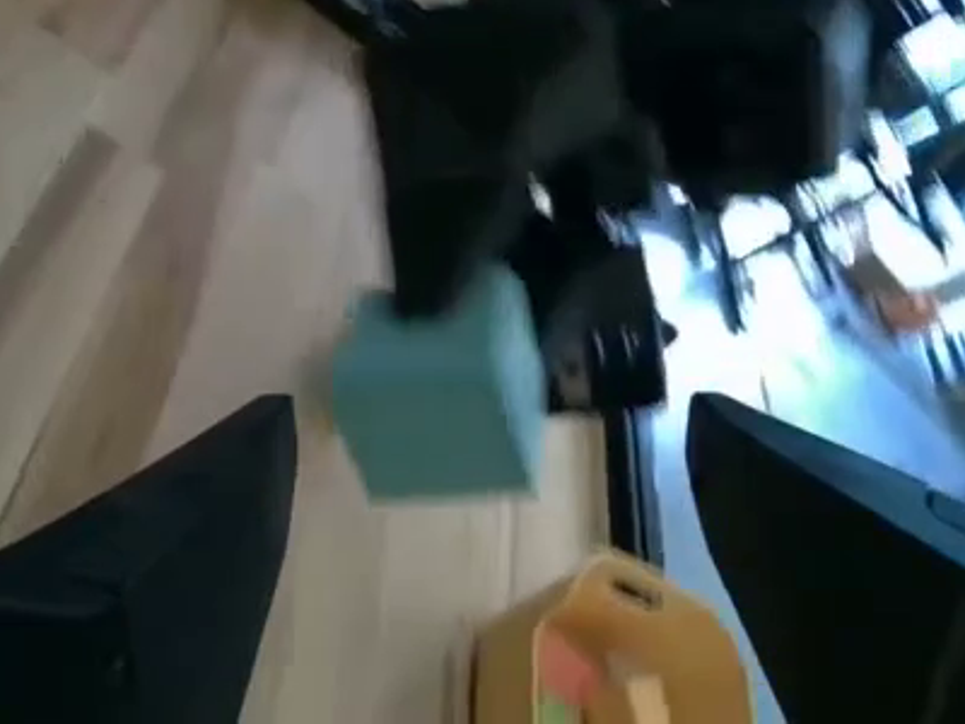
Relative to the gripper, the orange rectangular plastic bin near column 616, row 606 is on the right.
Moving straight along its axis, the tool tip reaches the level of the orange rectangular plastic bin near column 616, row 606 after 23 cm.
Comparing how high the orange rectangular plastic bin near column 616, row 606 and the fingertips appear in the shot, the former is lower.
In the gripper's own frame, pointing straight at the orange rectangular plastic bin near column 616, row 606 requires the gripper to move down.
